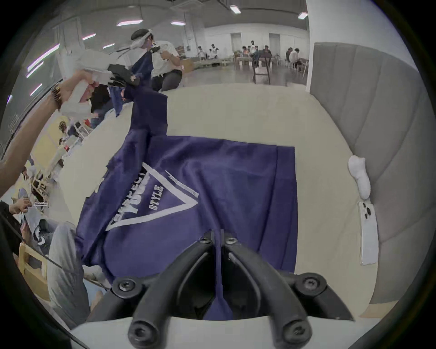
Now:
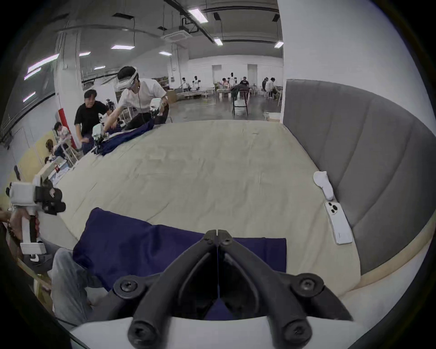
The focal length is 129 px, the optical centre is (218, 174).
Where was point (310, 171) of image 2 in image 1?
[344, 155]
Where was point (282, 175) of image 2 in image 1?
[310, 154]
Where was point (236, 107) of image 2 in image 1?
[257, 75]
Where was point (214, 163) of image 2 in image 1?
[223, 131]
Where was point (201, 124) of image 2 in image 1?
[214, 88]
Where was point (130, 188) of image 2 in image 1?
hidden
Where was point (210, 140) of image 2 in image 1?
[221, 104]
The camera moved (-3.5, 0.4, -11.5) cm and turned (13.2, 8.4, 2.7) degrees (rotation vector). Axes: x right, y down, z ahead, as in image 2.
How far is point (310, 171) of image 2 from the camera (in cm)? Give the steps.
Match in image 1: (344, 155)
Lens distortion: too large to triangulate
Depth: about 46.5 cm
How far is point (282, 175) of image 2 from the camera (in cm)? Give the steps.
Match in image 1: (310, 154)
Lens distortion: too large to triangulate
Depth: about 45.8 cm
